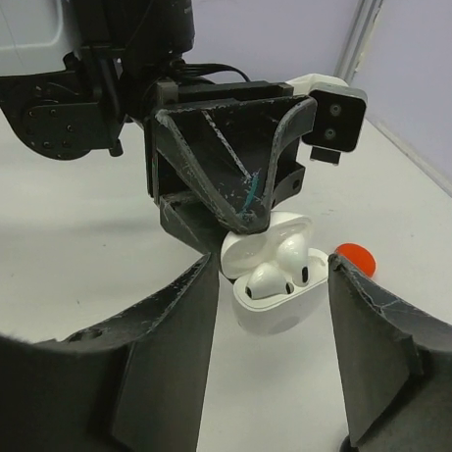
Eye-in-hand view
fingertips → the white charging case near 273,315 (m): 0.024
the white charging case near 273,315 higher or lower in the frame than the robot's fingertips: lower
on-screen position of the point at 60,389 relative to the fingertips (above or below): below
